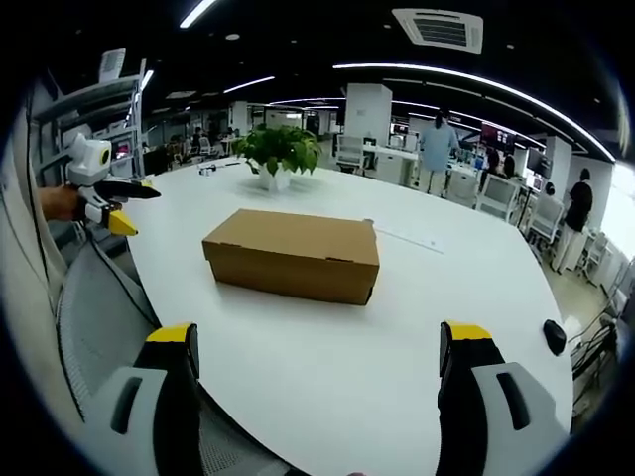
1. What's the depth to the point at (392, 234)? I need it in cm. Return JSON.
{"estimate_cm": 57.9}
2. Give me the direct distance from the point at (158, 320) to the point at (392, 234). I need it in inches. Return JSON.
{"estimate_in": 23.9}
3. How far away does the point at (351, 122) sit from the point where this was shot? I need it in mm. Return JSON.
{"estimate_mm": 5141}
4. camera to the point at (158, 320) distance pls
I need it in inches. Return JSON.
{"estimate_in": 10.5}
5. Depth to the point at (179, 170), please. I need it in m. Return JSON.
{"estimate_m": 1.394}
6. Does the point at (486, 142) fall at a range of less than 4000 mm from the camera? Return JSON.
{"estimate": true}
